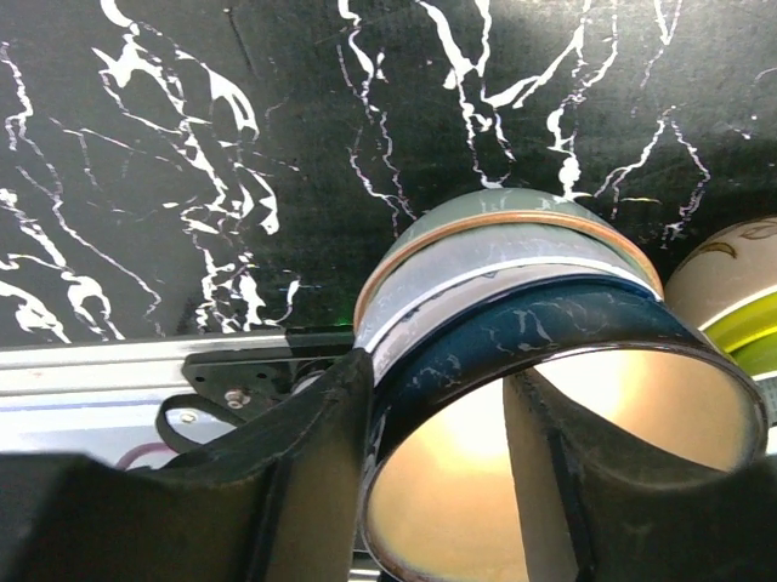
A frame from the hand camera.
The beige bowl at [770, 254] sits on which side of the fingers, left or right?
right
Along the gripper's forward direction, how far do the fingertips have left to the beige bowl at [770, 254] in inches? Leave out the unit.
2.4
